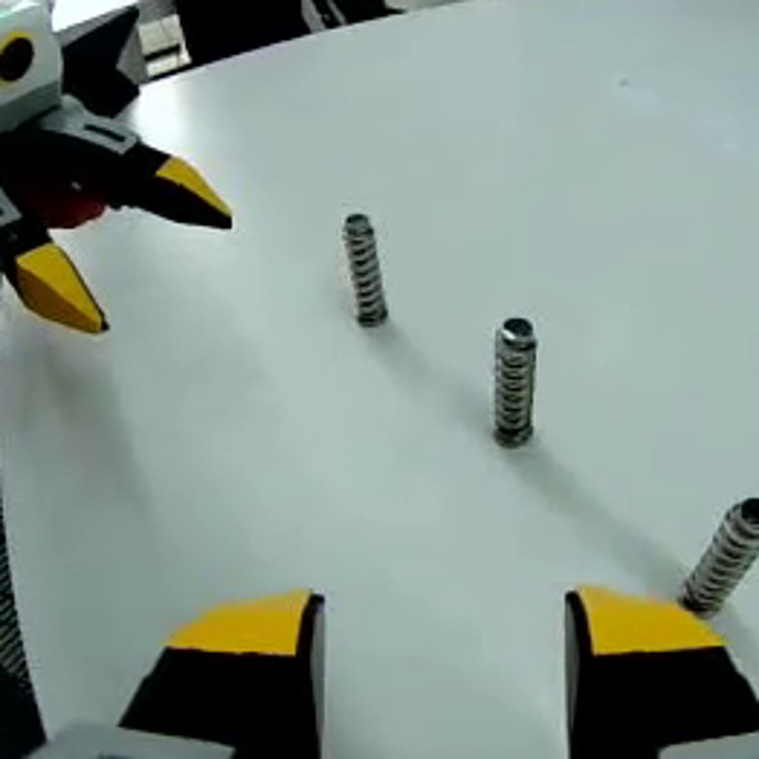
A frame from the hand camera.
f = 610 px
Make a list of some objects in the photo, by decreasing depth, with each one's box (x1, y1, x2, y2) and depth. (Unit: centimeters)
metal spring: [342, 214, 388, 327], 28.8 cm
metal spring: [495, 319, 536, 446], 21.4 cm

